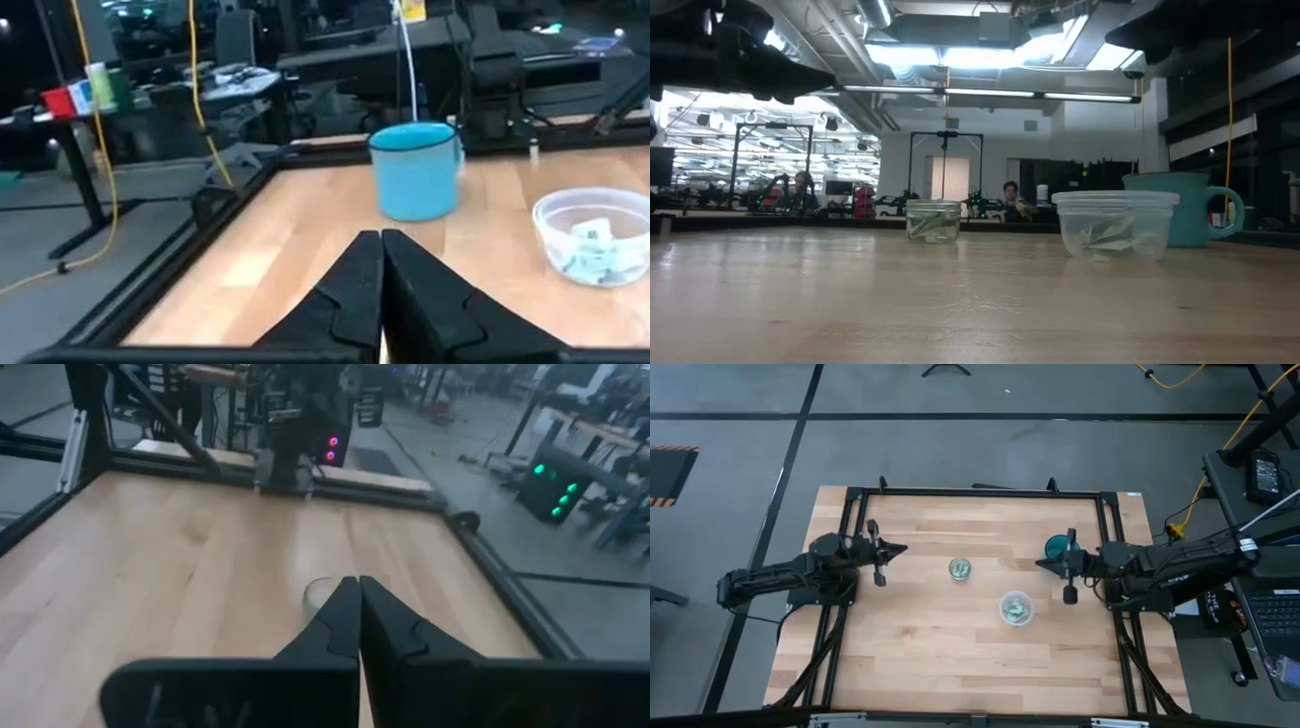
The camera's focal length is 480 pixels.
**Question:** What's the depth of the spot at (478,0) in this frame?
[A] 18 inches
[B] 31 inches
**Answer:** [A] 18 inches

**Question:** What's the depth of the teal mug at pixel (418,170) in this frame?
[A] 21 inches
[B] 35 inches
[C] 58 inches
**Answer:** [A] 21 inches

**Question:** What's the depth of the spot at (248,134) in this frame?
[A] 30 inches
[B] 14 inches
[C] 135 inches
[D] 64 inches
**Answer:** [C] 135 inches

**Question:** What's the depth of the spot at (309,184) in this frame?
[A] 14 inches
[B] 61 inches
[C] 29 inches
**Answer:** [C] 29 inches

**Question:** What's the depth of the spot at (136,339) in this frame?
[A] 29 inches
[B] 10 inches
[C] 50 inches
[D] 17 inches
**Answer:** [D] 17 inches

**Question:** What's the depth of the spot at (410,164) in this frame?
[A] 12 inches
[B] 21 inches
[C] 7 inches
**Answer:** [B] 21 inches

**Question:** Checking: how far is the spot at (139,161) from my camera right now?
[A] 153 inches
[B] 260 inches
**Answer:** [A] 153 inches

